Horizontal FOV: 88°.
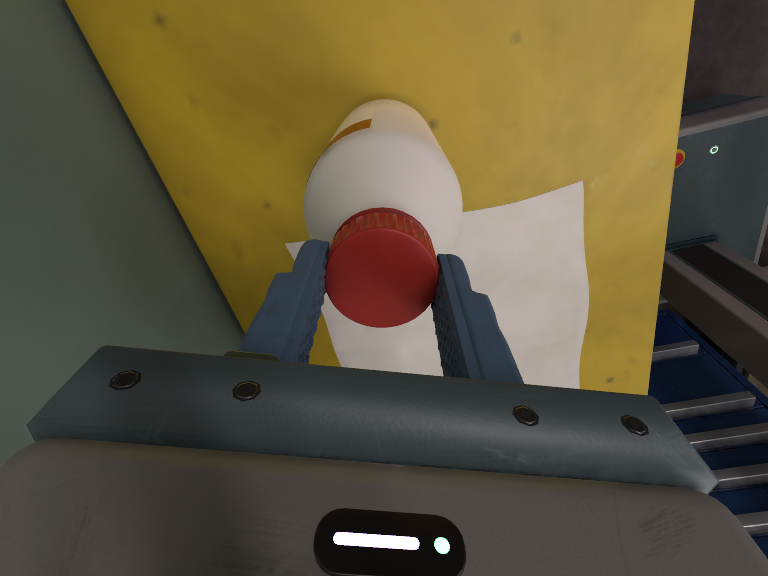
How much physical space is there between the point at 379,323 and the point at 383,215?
0.04 metres

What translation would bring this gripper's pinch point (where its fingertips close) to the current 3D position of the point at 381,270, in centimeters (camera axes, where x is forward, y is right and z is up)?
(-1.7, 0.0, -0.2)

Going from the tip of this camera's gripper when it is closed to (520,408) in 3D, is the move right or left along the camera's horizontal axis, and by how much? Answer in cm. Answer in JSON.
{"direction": "right", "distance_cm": 2.6}

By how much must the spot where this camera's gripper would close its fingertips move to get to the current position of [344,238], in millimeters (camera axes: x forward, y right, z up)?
(-21, -13, 10)

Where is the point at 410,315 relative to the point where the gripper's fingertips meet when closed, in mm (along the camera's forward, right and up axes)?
(-7, 12, -19)

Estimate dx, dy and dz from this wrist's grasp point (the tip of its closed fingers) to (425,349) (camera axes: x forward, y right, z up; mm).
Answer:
(293, 49, -79)

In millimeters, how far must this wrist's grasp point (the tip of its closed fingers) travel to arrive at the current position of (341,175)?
50

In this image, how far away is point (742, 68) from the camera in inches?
43.05

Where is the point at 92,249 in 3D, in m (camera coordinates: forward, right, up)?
(0.272, -0.201, 0.027)

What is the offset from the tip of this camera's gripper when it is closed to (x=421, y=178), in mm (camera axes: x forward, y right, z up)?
(16, 18, 42)

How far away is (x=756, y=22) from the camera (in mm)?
1039

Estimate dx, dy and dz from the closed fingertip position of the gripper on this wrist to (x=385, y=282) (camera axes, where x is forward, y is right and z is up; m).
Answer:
(-0.014, 0.002, -0.006)

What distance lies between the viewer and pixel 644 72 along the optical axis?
0.31 metres

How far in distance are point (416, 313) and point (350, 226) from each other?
0.140 ft

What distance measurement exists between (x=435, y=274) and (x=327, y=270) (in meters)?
0.04

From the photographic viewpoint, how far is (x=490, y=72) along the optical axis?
31.3cm

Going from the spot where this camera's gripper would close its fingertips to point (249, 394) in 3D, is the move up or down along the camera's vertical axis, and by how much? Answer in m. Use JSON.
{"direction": "down", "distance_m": 0.027}

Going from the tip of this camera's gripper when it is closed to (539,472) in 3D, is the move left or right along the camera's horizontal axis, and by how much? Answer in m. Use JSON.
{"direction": "right", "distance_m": 0.026}

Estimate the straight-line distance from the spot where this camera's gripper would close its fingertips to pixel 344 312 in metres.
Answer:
0.02

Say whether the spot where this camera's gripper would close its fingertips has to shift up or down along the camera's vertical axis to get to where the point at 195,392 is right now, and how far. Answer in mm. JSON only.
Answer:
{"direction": "down", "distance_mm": 26}
